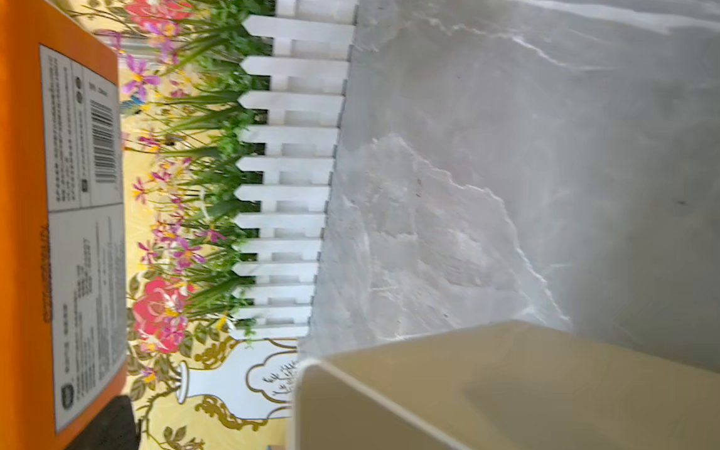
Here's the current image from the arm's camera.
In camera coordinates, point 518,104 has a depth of 0.22 meters.
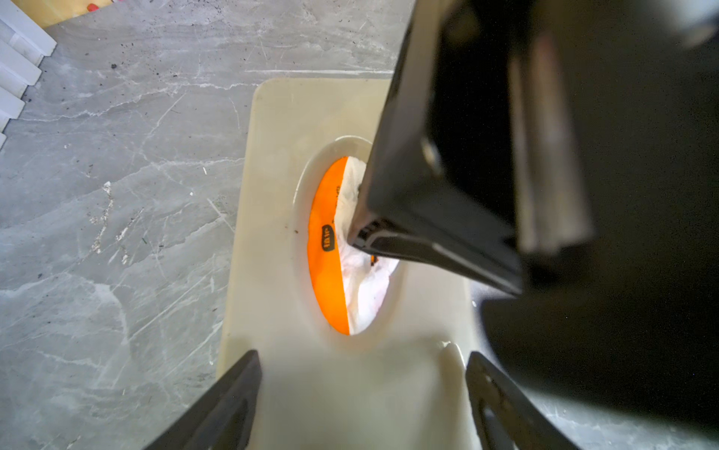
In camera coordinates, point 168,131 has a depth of 0.24 meters.
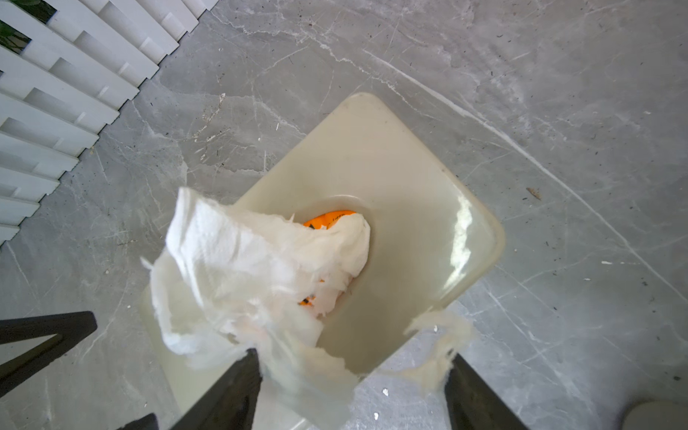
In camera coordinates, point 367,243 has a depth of 0.12 meters.
